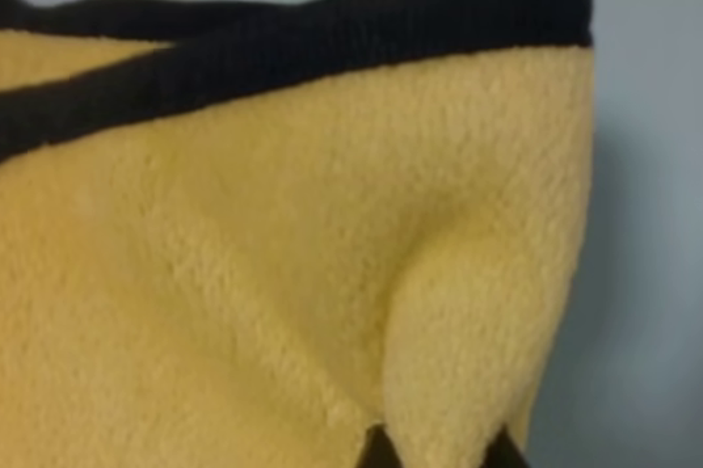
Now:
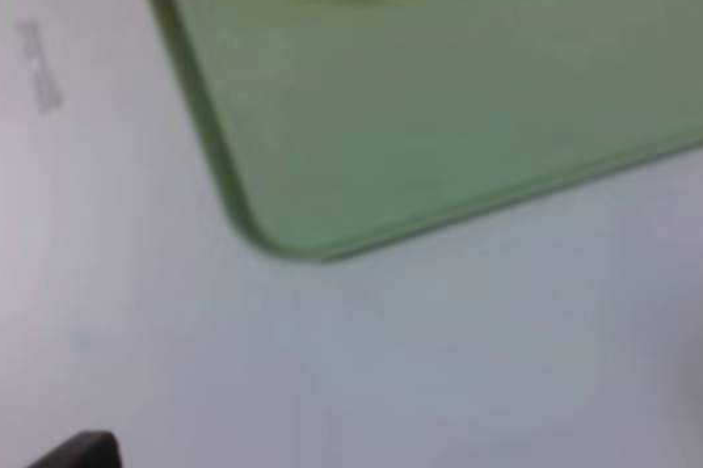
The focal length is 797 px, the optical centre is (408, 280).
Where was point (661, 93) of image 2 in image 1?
out of view
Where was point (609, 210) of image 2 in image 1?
out of view
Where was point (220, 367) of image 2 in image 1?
out of view
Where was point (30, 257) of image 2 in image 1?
out of view
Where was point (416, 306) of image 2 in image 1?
out of view
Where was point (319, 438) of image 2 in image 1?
out of view
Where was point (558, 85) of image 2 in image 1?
out of view
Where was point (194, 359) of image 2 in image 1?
out of view
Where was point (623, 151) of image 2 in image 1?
out of view
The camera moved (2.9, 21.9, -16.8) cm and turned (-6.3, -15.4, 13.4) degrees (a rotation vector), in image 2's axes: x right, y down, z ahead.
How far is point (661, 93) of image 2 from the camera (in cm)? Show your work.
In image 1: out of view, so can't triangulate
Depth by eye ≈ 36.8 cm
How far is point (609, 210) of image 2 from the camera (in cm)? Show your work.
In image 1: out of view, so can't triangulate
Depth by eye ≈ 37.1 cm
